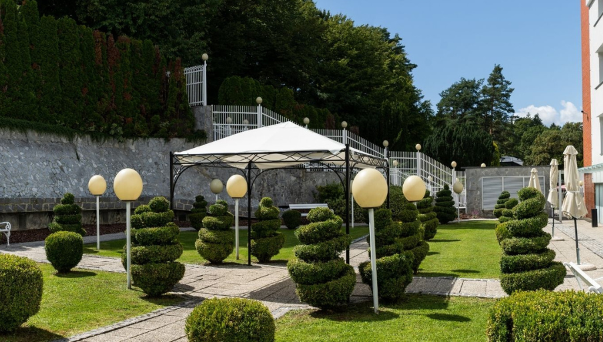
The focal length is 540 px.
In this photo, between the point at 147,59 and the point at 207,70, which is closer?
the point at 147,59

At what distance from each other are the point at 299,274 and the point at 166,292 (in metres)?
3.13

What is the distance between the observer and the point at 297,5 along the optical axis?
140ft

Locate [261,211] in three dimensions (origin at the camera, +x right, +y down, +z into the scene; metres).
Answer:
(-1.08, 1.11, 14.76)

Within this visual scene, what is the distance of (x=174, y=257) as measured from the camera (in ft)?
33.2

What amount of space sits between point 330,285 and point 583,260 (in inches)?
359

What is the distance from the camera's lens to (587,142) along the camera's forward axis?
3066cm

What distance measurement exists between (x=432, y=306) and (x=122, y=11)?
2602cm

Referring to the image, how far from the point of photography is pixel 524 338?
4.41m

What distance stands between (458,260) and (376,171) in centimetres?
711

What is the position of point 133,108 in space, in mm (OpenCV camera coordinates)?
(-8007, -2948, 26390)

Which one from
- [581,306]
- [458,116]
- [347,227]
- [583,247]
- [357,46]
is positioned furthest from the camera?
[458,116]

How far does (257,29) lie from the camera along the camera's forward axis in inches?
1563

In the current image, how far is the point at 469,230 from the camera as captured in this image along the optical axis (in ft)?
80.2

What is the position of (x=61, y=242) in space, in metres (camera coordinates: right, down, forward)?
(-5.31, 1.60, 12.17)

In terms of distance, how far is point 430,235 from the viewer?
19302 mm

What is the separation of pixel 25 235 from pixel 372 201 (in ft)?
52.0

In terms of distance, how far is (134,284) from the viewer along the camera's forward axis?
10.2m

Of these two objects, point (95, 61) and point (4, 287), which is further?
point (95, 61)

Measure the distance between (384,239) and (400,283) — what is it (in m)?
0.82

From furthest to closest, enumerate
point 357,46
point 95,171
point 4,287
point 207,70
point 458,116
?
point 458,116 > point 357,46 > point 207,70 > point 95,171 > point 4,287

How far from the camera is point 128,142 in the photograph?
26.2 metres

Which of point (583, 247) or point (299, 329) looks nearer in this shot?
point (299, 329)
